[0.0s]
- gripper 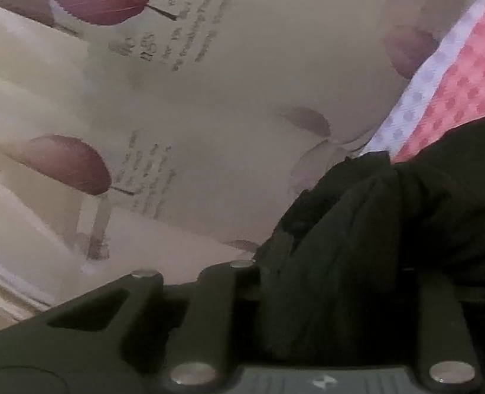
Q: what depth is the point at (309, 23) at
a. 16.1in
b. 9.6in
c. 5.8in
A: a. 16.1in
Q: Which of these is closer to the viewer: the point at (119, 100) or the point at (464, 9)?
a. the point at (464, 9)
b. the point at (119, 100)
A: a. the point at (464, 9)
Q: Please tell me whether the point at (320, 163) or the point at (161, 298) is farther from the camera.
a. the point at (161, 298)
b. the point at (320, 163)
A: b. the point at (320, 163)
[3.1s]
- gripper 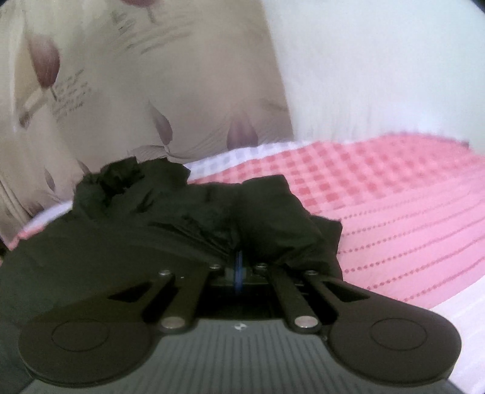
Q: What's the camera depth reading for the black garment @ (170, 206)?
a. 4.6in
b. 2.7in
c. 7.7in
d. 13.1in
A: c. 7.7in
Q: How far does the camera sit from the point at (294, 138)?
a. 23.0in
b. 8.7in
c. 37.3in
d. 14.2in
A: d. 14.2in
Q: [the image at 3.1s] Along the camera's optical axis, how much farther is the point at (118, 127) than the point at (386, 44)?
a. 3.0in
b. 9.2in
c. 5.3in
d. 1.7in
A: c. 5.3in
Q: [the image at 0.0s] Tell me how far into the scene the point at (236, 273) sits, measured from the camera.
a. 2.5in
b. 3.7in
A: b. 3.7in
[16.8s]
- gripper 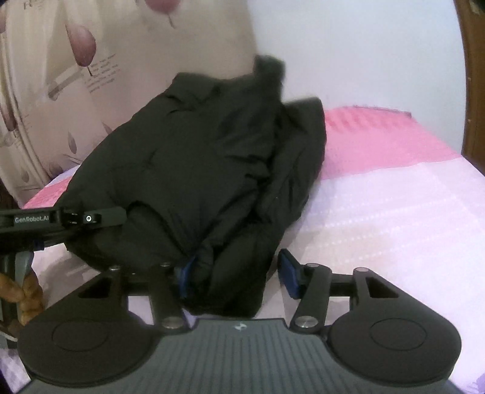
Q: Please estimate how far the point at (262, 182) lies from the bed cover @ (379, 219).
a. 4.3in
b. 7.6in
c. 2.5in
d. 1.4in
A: a. 4.3in
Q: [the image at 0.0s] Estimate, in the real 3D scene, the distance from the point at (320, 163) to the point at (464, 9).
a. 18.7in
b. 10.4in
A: b. 10.4in
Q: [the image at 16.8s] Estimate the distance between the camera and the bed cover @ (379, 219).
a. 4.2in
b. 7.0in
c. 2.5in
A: b. 7.0in
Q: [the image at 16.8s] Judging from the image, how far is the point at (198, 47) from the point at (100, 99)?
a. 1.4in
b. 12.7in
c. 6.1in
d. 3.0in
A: b. 12.7in
